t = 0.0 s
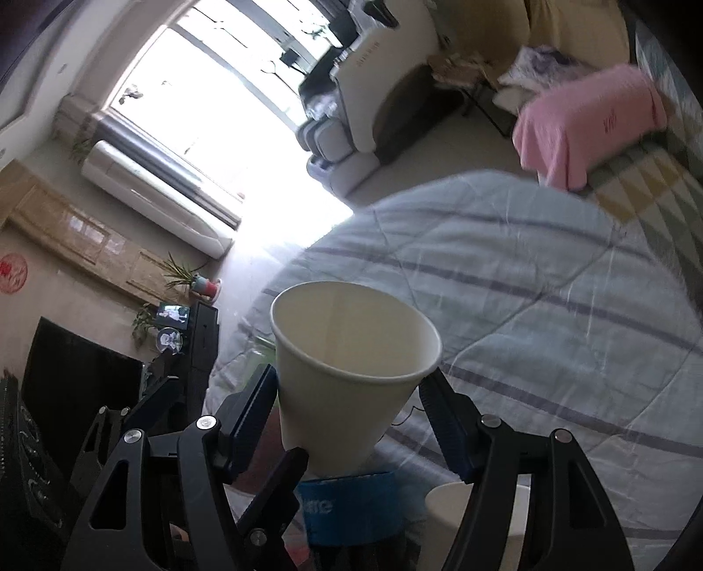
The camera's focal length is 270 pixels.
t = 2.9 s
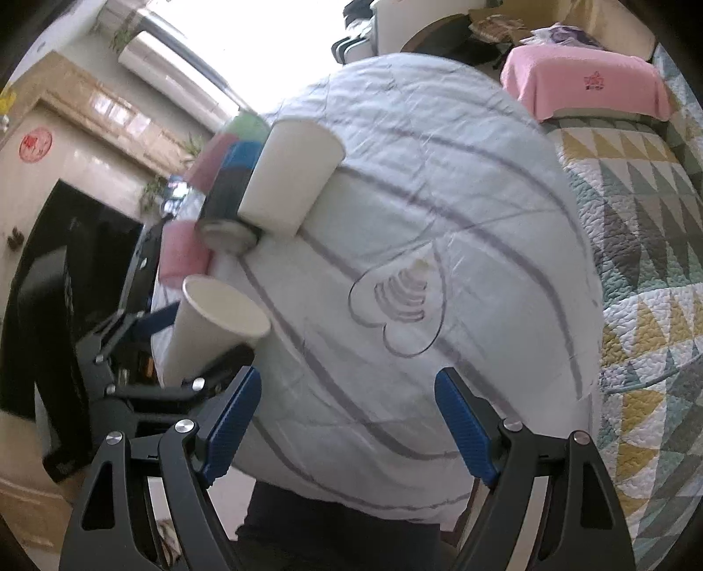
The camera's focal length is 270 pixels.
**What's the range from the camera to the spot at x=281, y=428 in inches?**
6 in from the camera.

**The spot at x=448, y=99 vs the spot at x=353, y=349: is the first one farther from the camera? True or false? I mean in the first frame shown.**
True.

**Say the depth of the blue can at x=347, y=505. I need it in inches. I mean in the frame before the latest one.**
Estimated at 5 in.

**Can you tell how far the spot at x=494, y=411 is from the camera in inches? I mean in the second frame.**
3 in.

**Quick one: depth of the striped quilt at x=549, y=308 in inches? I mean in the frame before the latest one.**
Roughly 6 in.

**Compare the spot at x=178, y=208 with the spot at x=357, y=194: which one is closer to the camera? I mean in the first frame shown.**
It looks like the spot at x=357, y=194 is nearer.

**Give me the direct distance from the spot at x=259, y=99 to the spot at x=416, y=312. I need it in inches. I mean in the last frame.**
Approximately 120 in.

